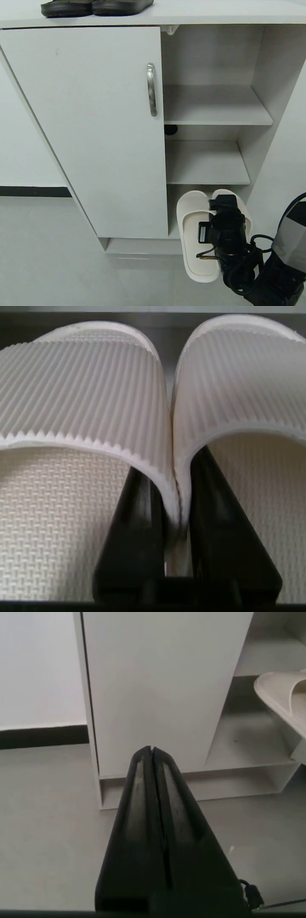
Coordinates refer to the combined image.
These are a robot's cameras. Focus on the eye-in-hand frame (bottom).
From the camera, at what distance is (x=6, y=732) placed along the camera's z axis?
0.801m

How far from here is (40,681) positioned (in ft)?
2.384

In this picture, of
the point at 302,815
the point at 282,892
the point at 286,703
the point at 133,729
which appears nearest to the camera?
the point at 286,703

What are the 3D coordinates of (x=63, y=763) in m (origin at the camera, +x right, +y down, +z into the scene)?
(-0.280, -0.004, 0.836)

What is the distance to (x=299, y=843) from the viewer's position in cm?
77.5

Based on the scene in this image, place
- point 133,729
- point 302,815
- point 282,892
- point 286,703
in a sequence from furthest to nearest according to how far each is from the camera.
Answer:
point 302,815 → point 282,892 → point 133,729 → point 286,703

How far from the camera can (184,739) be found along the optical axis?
0.614m

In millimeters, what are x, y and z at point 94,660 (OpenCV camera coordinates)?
(-93, -167, 433)

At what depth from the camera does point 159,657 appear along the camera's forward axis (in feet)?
1.498

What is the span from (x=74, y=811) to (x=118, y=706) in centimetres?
37.3

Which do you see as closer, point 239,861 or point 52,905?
point 52,905

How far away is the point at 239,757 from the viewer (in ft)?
2.444

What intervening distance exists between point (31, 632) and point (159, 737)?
0.403 metres

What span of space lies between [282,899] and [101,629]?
0.698m

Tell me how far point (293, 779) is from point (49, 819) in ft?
2.451

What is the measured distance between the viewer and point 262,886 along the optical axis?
0.677 metres

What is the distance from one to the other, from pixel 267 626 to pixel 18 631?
0.624 m

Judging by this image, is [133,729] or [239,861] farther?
[239,861]

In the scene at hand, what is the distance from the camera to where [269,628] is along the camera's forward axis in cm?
73.2

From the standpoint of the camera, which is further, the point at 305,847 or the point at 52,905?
the point at 305,847

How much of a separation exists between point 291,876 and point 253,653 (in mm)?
545

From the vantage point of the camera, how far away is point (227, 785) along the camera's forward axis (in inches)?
33.43

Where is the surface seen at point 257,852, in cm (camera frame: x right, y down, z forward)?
(27.0, 22.8, 74.2)
